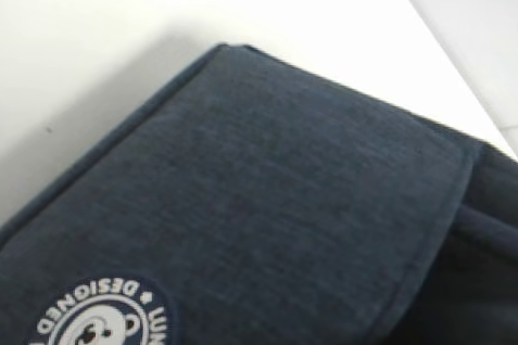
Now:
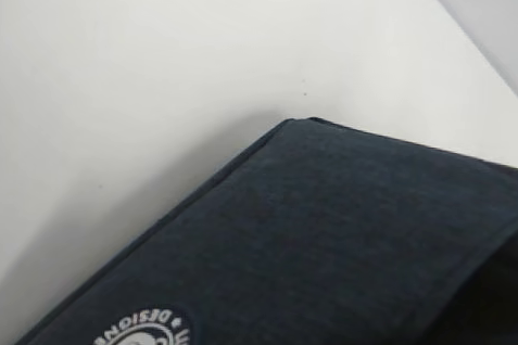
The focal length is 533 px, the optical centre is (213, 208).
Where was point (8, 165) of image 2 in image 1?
out of view
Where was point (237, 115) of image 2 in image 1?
[154, 50]
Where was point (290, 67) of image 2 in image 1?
[210, 3]
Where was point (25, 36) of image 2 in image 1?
out of view
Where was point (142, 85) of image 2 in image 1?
[51, 11]
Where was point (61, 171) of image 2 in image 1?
out of view
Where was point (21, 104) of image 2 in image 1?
out of view
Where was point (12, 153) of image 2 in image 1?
out of view
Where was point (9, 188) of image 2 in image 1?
out of view
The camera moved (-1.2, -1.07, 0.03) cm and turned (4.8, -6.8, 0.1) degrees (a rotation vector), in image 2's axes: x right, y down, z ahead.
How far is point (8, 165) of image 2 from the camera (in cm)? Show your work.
Match in image 1: out of view, so can't triangulate
Depth by eye ≈ 26.7 cm
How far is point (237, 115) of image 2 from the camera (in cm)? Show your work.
Match in image 1: (154, 50)
Lens distortion: small
With the camera's turn undone = (154, 50) rotated by (-4.8, 6.8, -0.1) degrees = (218, 98)
Disparity in x = 218 - 237 = -19 px
Pixels from centre = 218 - 213 = 5 px
Depth = (focal length · move right - pixels from centre · move ahead) / disparity = (533 · (-1.2) - 5 · 0.03) / (-19) = (-639.6 - 0.15) / (-19) = -639.75 / (-19) = 33.7 cm
